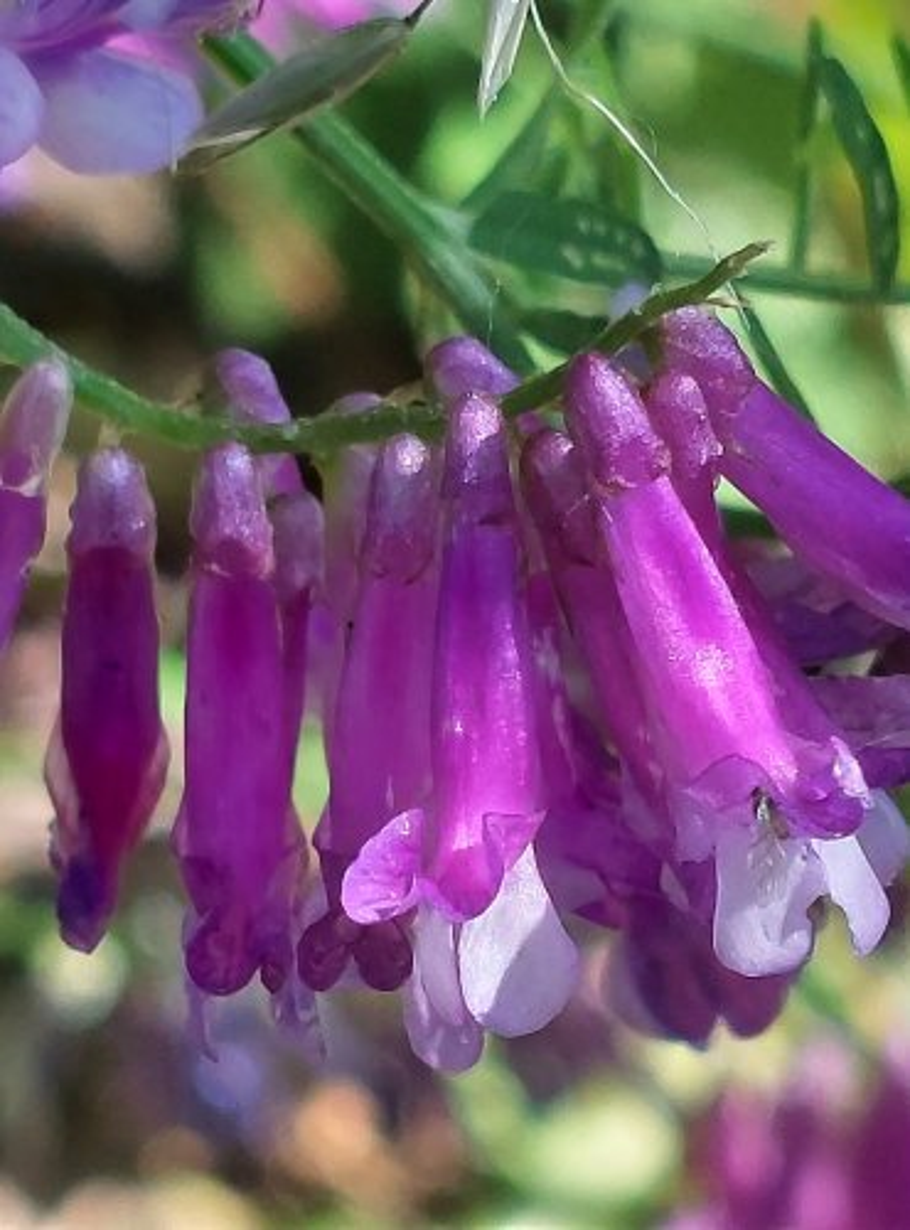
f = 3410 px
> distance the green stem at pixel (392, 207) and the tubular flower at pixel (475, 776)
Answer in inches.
0.8 inches
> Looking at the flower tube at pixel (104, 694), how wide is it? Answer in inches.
0.1 inches
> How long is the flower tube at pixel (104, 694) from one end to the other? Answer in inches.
0.5 inches
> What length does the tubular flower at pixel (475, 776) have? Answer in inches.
0.6 inches
